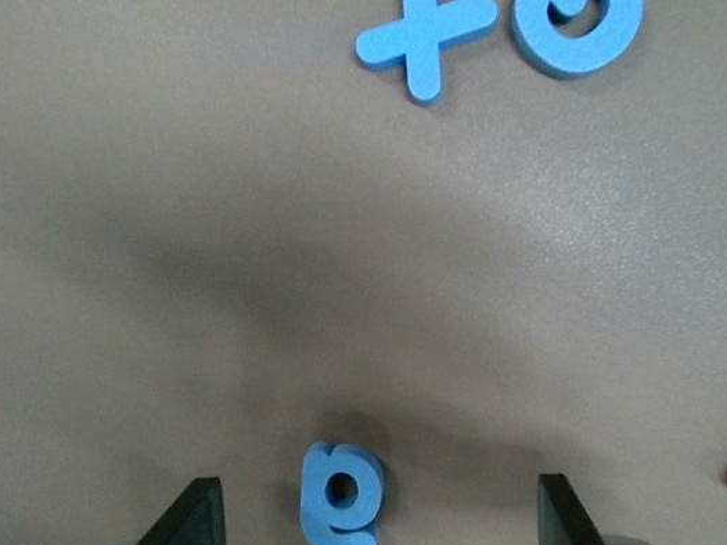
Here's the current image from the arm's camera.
Q1. Which way must you shift to be aligned with the small blue letter located at (339,500): left or right?
A1. left

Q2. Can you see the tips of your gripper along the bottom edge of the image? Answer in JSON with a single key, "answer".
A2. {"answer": "yes"}

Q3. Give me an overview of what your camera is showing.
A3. I'm looking at a plain greyish-brown surface with soft shadows across it. A few blue character-shaped pieces lie on it, with two partly cut off at the top and one near the bottom. Two dark gripper tips show at the bottom edge, on either side of the lower piece.

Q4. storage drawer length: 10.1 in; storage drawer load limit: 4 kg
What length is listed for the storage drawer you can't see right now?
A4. 10.1 in

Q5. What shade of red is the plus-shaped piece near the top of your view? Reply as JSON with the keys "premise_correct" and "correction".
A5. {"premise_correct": false, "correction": "The plus-shaped piece is blue, not red."}

